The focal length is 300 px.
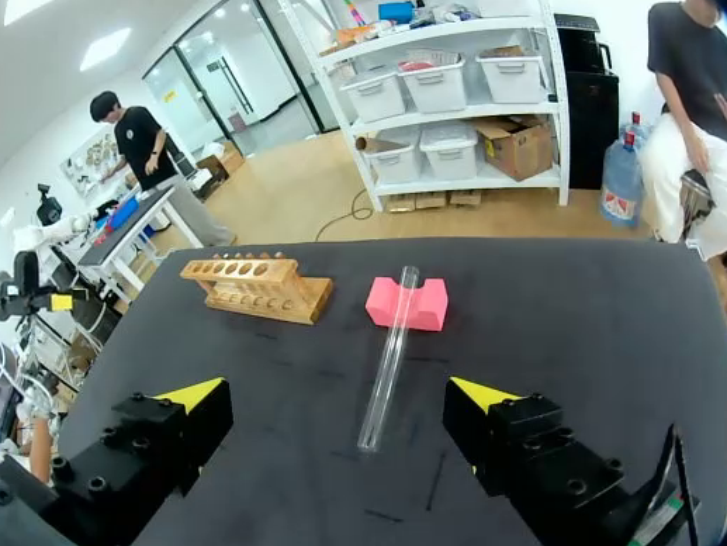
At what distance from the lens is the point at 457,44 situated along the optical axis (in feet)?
4.10

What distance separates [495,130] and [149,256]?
2.93m

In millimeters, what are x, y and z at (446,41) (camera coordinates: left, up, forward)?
(-491, 1305, 1254)

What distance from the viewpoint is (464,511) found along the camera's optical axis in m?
0.18

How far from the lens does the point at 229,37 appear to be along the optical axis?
286.6 cm

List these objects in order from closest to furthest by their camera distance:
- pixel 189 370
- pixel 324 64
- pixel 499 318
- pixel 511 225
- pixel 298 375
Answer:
1. pixel 499 318
2. pixel 298 375
3. pixel 189 370
4. pixel 324 64
5. pixel 511 225

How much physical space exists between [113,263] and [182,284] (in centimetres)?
120.3

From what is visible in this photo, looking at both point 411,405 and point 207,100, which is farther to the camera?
point 207,100

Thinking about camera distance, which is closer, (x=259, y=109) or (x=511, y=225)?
(x=511, y=225)

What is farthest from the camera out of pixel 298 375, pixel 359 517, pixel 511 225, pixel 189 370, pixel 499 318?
pixel 511 225

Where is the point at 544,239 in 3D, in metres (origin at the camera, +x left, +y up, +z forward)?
(-0.240, 0.044, 0.339)

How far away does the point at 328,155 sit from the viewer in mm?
2865

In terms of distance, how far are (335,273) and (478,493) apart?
336mm

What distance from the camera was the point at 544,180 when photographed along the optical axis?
1.32 m

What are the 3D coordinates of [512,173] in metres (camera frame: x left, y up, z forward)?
(-0.785, 0.518, 1.358)

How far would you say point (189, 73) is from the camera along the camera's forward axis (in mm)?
3105

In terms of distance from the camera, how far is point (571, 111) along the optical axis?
1.06 metres

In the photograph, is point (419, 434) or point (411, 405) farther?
point (411, 405)

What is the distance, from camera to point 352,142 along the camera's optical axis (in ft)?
4.99

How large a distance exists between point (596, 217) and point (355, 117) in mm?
1420

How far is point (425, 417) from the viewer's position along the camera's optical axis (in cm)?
25.1

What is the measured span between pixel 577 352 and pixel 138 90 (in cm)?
562.2

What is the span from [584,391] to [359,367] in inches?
9.37
